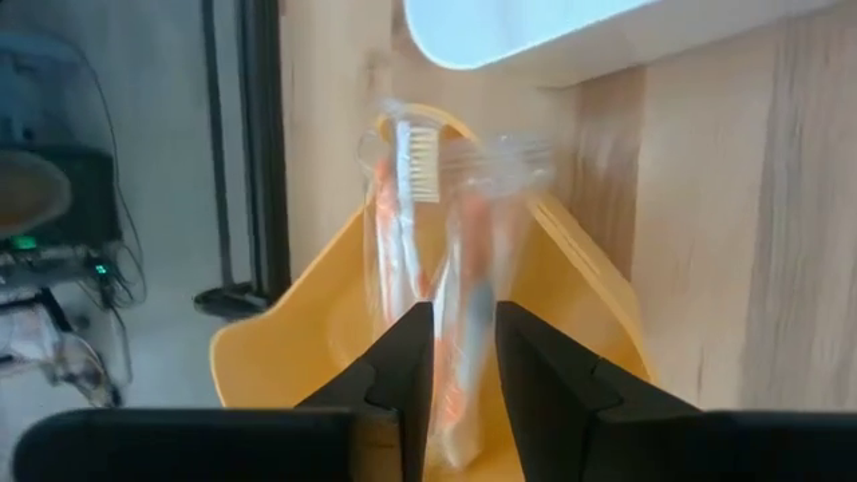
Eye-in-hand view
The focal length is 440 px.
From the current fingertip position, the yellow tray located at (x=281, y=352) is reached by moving 9.7cm left, 8.8cm down and 11.7cm forward.
